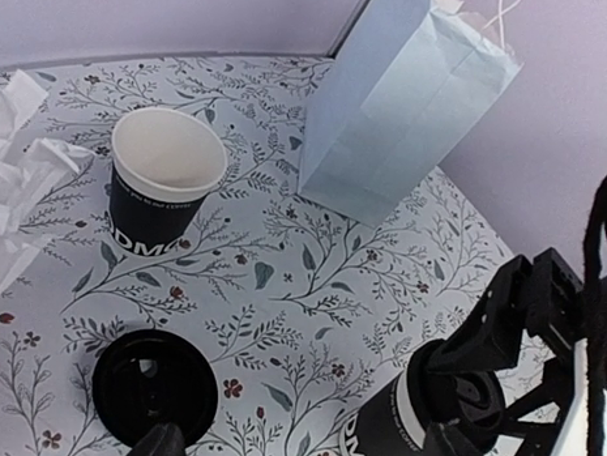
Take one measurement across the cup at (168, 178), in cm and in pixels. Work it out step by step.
Physical size: about 11.3 cm
Opposite edges: (165, 249), (171, 110)
Size in pixels = sqrt((171 - 165)^2 + (249 - 110)^2) = 139 px
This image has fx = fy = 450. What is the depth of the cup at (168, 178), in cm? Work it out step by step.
Distance from the camera = focal length * physical size / size in pixels = 450 * 11.3 / 139 = 36.6 cm
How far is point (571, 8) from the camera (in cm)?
56.3
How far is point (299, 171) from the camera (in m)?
0.534
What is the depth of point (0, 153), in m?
0.124
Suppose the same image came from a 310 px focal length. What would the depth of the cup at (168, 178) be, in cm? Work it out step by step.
Distance from the camera = focal length * physical size / size in pixels = 310 * 11.3 / 139 = 25.2 cm
